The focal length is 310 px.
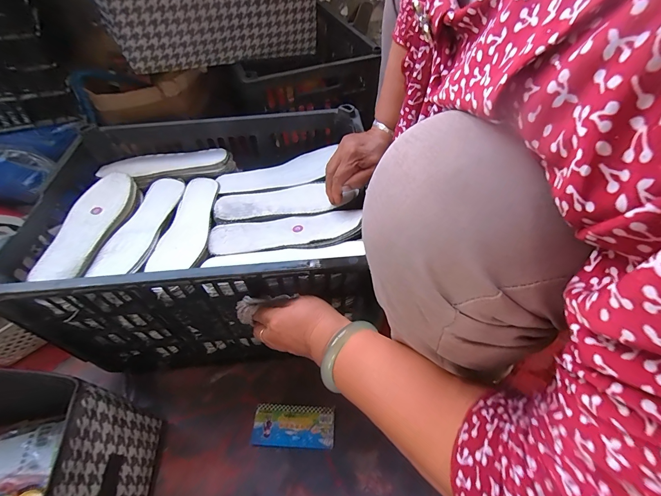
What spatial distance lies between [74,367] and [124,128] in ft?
1.467

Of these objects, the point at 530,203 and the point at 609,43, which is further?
the point at 530,203

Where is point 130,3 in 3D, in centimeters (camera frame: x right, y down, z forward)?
(-35.7, -43.5, 54.9)

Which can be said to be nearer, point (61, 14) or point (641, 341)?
point (641, 341)

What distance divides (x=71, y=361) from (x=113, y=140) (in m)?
0.416

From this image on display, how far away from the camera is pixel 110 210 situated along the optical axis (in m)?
0.476

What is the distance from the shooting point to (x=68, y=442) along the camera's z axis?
0.325m

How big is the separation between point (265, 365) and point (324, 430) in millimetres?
145

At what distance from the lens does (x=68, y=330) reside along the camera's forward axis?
43.0 centimetres

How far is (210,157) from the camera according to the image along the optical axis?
1.856 ft

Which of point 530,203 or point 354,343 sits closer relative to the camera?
point 530,203

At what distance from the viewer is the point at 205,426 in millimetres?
489

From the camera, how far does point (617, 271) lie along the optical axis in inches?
4.40

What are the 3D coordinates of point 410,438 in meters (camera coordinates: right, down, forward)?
(0.058, 0.138, 0.224)

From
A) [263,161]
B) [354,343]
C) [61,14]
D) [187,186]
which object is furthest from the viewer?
[61,14]

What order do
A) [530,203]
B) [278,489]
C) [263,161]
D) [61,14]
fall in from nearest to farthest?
[530,203], [278,489], [263,161], [61,14]

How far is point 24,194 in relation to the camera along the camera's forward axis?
0.650 meters

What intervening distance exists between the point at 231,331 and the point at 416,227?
42.2cm

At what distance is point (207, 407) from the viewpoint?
1.657 ft

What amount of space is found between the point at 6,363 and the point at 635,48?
0.880m

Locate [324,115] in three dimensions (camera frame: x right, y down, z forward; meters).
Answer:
(-0.011, -0.240, 0.559)

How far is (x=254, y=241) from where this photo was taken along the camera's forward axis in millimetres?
449

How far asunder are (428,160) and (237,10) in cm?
67.2
